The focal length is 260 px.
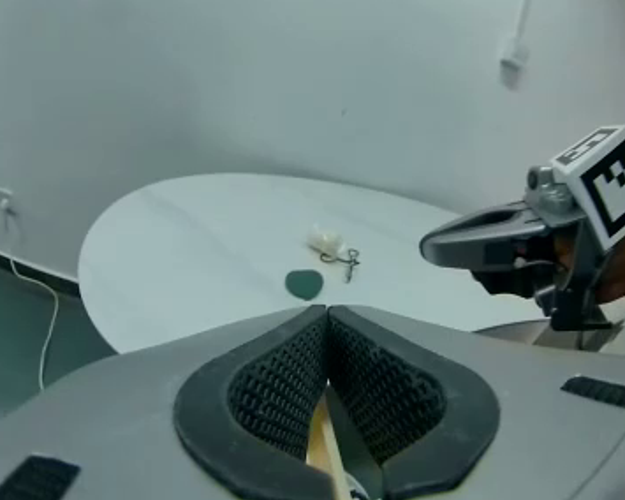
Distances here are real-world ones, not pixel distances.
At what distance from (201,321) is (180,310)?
1.19 inches

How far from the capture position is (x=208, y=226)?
0.466m

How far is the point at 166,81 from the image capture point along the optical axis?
0.585 metres

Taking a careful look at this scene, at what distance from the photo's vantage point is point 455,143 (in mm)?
774

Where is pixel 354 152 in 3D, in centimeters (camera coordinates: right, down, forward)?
(13.0, -29.4, 76.4)

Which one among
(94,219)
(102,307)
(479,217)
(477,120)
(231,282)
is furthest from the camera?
(94,219)

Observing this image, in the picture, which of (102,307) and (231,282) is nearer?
(102,307)

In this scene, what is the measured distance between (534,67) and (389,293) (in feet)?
3.184

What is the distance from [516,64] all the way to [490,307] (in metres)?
0.787

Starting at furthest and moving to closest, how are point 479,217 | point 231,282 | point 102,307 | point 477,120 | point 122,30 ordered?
point 477,120 → point 122,30 → point 231,282 → point 102,307 → point 479,217

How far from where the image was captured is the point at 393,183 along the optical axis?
33.06 inches

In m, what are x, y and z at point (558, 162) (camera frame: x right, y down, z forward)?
(0.205, -0.059, 0.164)

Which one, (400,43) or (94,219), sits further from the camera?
(94,219)

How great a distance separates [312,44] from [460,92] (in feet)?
1.629

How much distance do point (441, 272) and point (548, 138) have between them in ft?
2.844

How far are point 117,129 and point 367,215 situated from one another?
78.1 cm

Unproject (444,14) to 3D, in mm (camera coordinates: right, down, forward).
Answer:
(397, -663, 527)

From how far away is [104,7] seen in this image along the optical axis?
0.430 metres

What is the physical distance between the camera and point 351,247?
1.761 ft

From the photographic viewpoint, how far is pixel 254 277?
0.402 metres

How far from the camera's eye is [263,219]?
535mm

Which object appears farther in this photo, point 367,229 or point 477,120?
point 477,120

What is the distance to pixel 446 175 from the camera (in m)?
0.840
